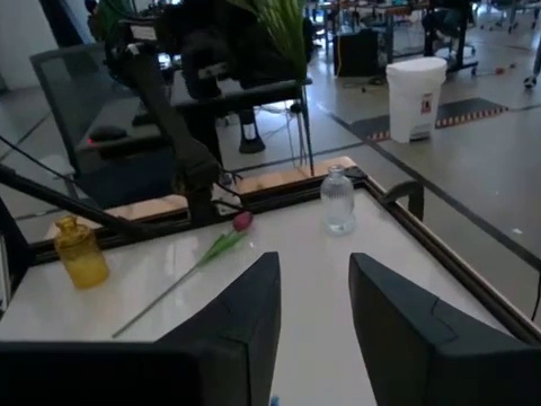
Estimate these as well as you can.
1. Report the depth value at the surface at (462, 130).
A: 27 inches
B: 58 inches
C: 124 inches
D: 13 inches
C: 124 inches
2. Give me the range from the camera to the surface at (537, 114).
A: 75 inches
B: 44 inches
C: 26 inches
D: 127 inches
D: 127 inches
3. So which is further, the surface at (409, 310) or the surface at (1, 331)?
A: the surface at (1, 331)
B: the surface at (409, 310)
A: the surface at (1, 331)
